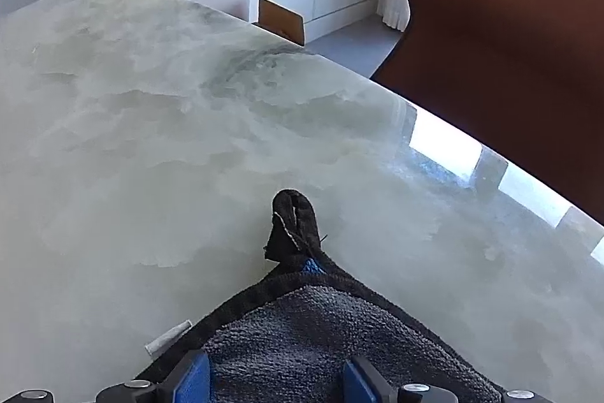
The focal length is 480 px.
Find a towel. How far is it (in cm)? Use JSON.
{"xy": [294, 359], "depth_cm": 16.5}
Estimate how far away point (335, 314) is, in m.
0.176
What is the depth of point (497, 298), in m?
0.200
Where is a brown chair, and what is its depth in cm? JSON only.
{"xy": [548, 53], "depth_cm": 51.6}
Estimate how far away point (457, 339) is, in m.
0.187
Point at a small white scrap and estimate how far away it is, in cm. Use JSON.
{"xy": [167, 338], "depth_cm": 18.0}
